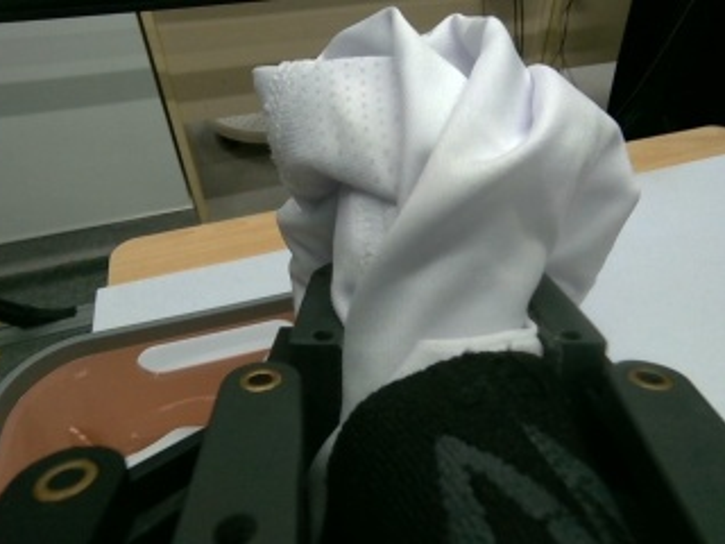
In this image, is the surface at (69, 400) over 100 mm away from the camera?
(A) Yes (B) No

A

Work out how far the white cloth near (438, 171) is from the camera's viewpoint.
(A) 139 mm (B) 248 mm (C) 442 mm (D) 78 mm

D

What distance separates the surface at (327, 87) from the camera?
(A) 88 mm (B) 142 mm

A

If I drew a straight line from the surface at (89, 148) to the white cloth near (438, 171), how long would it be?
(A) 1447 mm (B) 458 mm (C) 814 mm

A

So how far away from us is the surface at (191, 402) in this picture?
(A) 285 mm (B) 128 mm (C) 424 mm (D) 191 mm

A

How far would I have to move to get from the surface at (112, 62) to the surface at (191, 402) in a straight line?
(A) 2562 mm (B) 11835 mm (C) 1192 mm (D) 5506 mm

C

